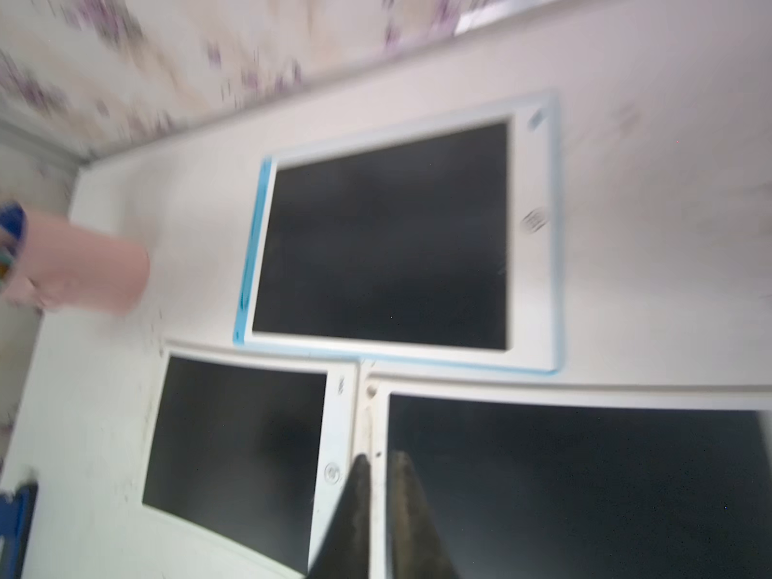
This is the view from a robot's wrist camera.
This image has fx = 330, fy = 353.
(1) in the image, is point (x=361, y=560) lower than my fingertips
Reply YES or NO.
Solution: YES
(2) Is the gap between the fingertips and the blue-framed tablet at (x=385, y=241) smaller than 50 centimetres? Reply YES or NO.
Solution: YES
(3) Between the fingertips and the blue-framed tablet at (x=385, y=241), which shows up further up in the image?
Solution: the blue-framed tablet at (x=385, y=241)
